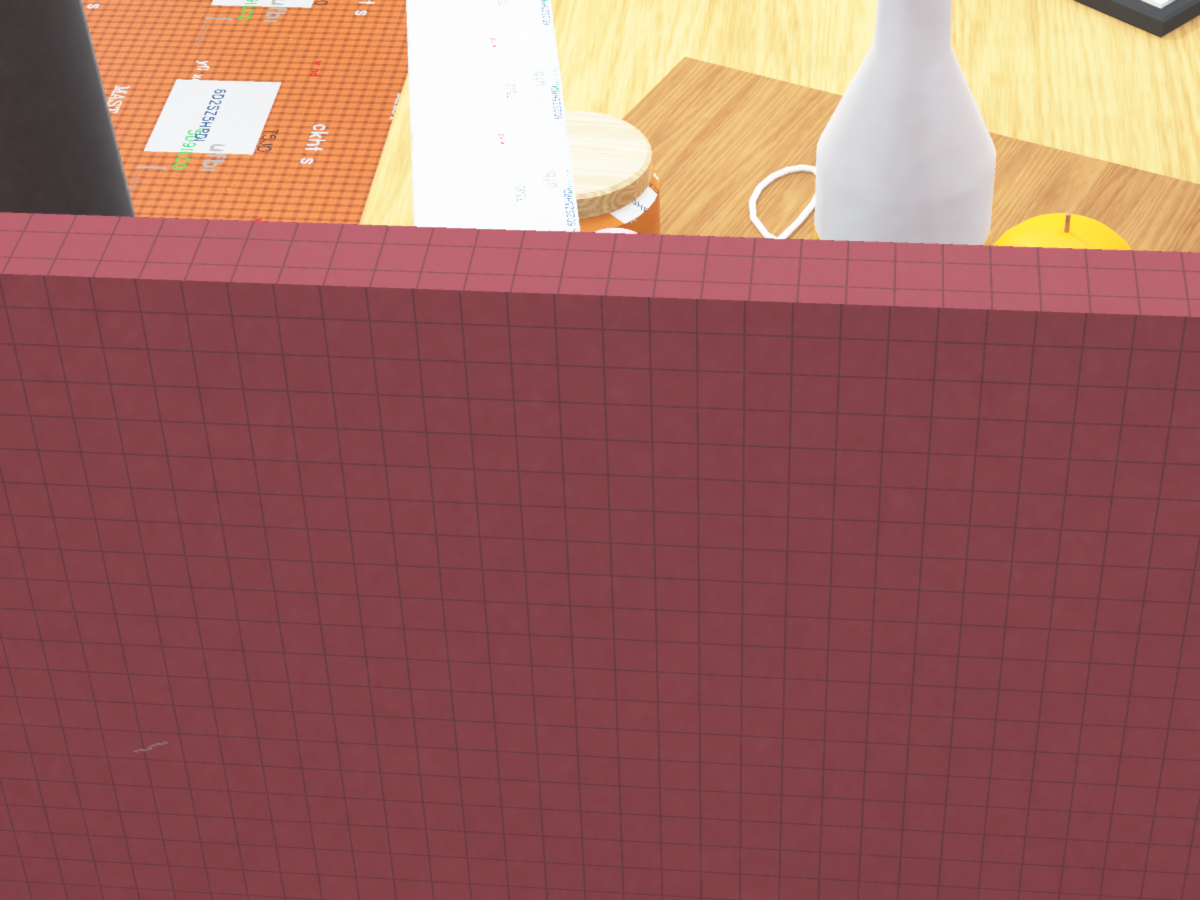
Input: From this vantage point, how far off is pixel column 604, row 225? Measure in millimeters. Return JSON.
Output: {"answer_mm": 1189}
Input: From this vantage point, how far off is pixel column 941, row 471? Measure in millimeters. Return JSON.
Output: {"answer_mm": 457}
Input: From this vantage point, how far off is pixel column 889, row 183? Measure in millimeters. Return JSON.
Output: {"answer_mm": 1013}
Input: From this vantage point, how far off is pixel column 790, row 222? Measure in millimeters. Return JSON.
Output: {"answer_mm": 1336}
